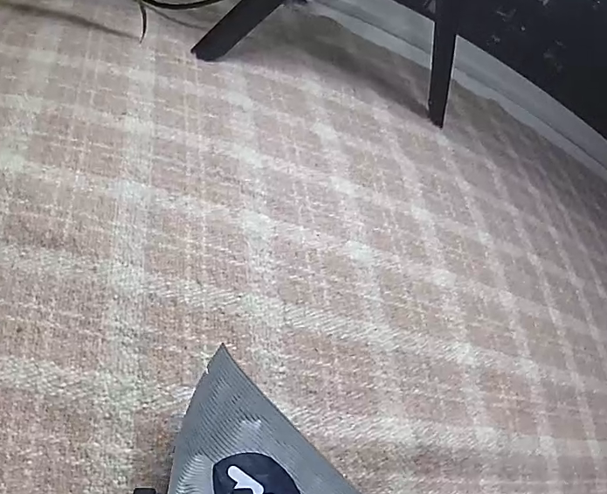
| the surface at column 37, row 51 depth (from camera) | 9 inches |
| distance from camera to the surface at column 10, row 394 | 5 inches |
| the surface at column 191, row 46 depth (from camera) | 11 inches |
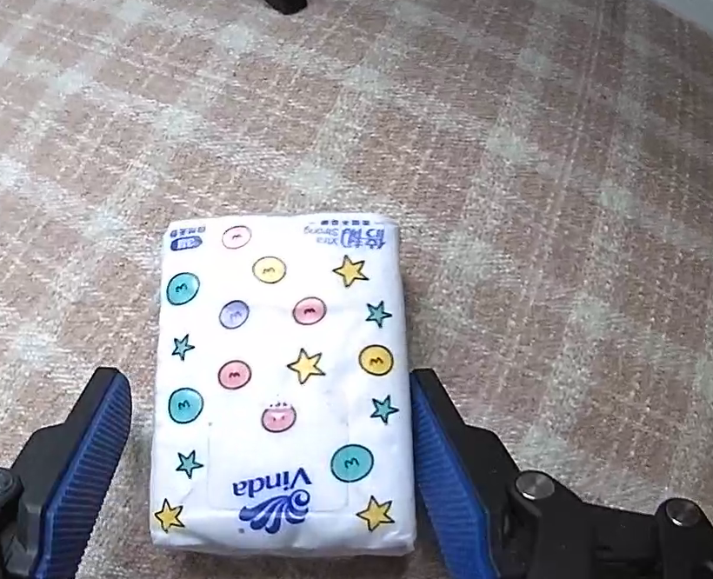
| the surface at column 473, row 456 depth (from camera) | 4 inches |
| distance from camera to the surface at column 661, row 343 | 6 inches |
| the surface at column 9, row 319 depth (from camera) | 5 inches |
